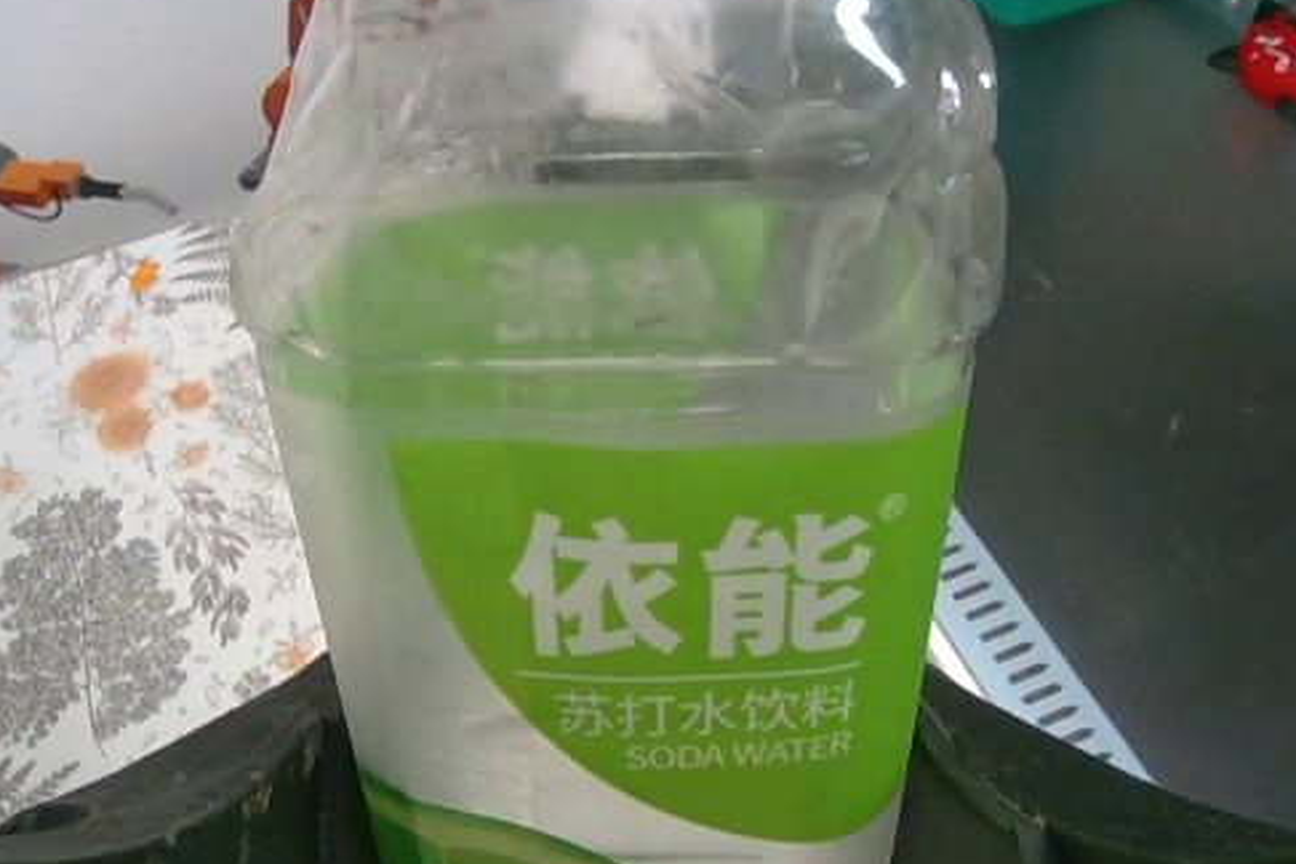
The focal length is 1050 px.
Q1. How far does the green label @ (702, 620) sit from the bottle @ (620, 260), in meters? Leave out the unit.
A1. 0.027

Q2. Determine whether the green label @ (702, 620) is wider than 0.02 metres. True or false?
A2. True.

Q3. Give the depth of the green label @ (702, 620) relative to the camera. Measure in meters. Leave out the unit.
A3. 0.077

